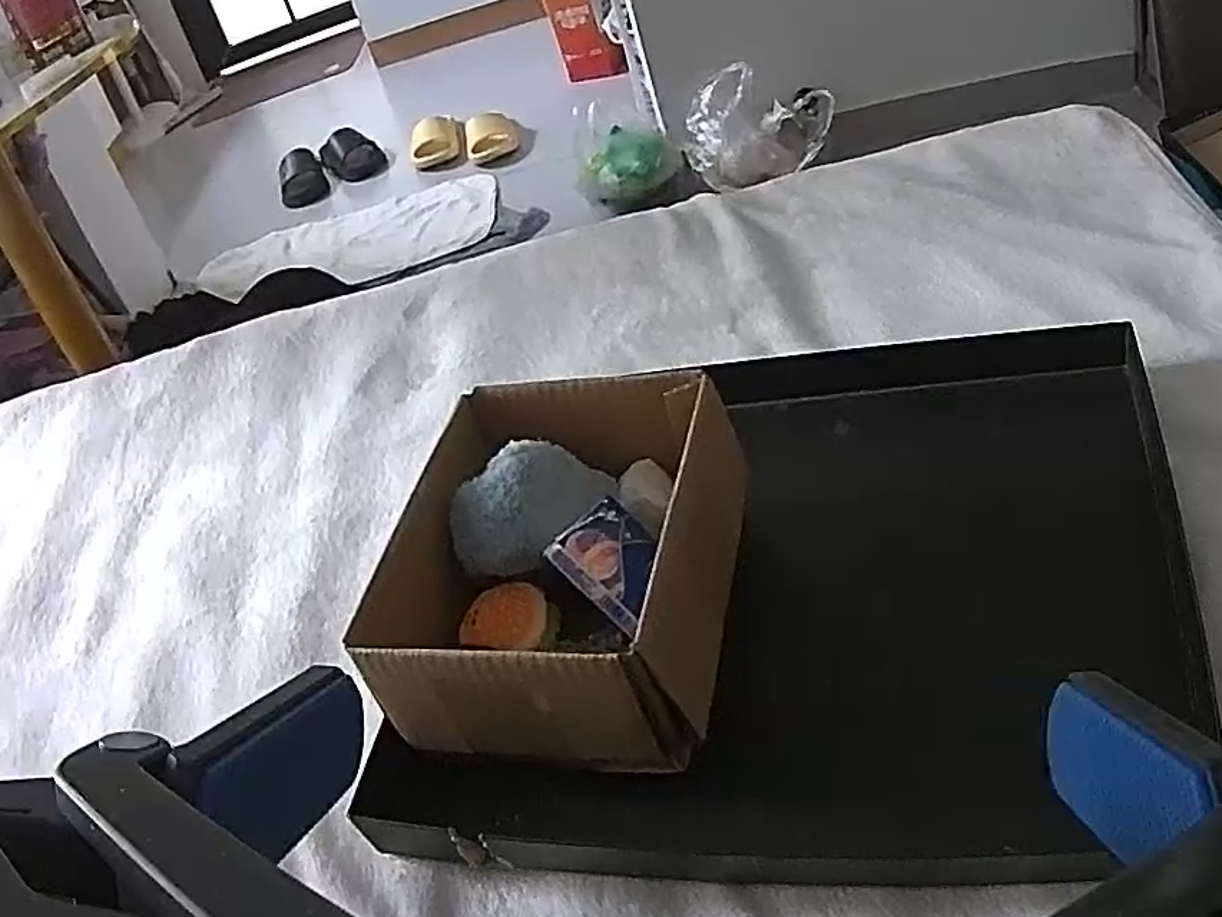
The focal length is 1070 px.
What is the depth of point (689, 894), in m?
0.447
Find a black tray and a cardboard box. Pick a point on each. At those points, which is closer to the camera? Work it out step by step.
Black tray: pixel (963, 532), depth ~ 56.8 cm
Cardboard box: pixel (638, 705), depth ~ 44.3 cm
Depths: 44.3 < 56.8
Closer: cardboard box
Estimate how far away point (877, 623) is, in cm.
53.4
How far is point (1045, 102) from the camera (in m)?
1.805
